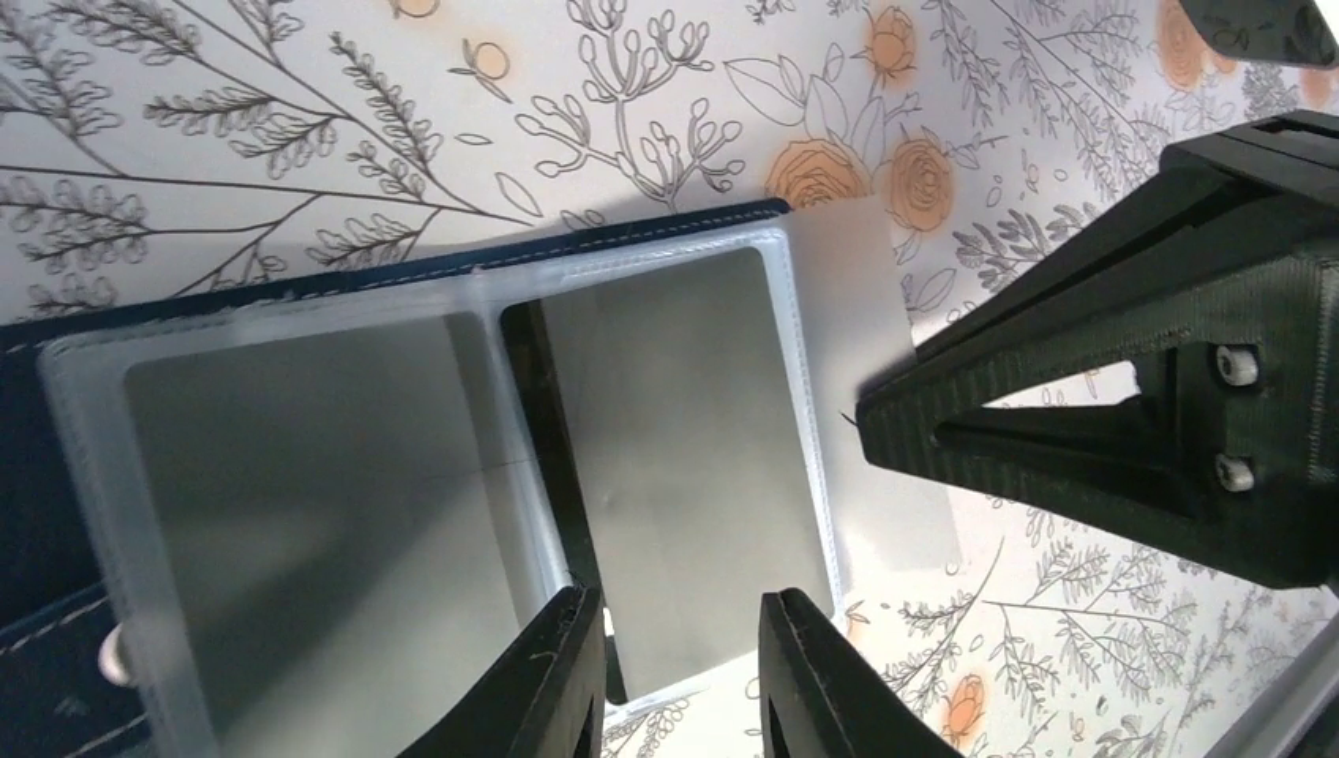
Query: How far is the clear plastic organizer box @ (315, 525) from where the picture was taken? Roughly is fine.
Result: That's 10 cm.
